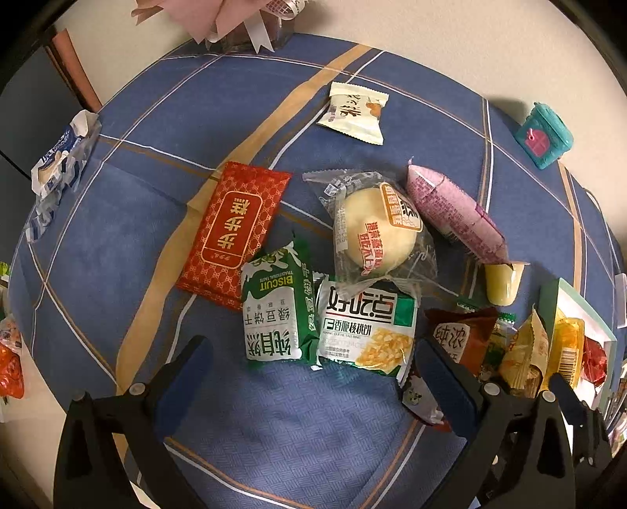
Would a robot that believes the yellow jelly cup is further right than the green biscuit pack at x=274, y=309 in this view be mistaken?
1) no 2) yes
1
If this shot were displayed unmirrored, unlike a selfie preview, is the small white packet at x=355, y=111 on the left or right of the pink packet at x=455, y=213?
1) right 2) left
2
If the yellow jelly cup were knocked straight sideways toward the farther of the photo's left and right edges, which edge would it head for, left or right?
1) left 2) right
1
Seen from the camera, is the motion left or right when the hand shifts sideways from where the small white packet at x=355, y=111 is to where the pink packet at x=455, y=213 is?
1) right 2) left
1
